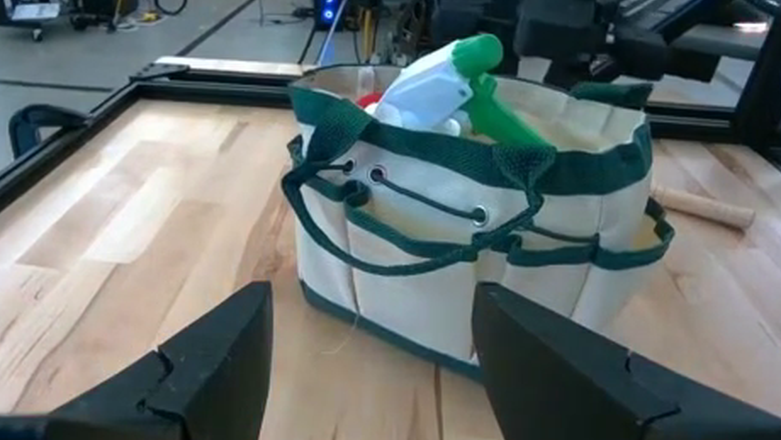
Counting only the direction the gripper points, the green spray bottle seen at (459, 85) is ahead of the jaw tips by 0.154 metres.
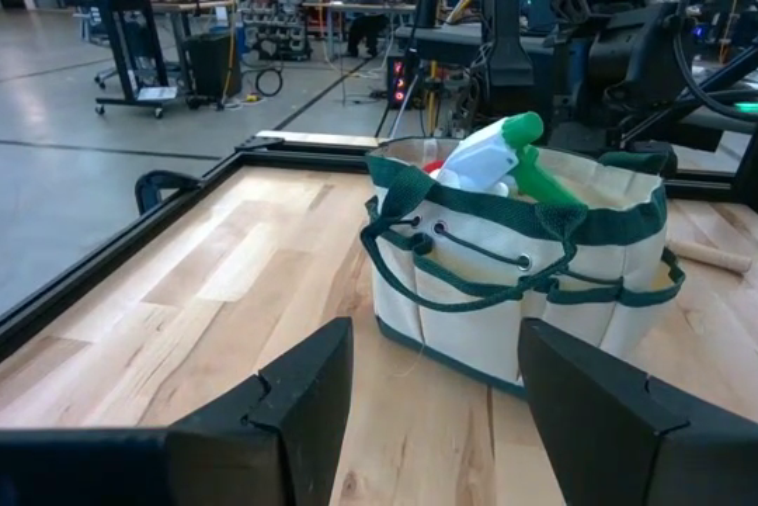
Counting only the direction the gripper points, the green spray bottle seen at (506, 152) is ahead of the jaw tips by 0.171 metres.
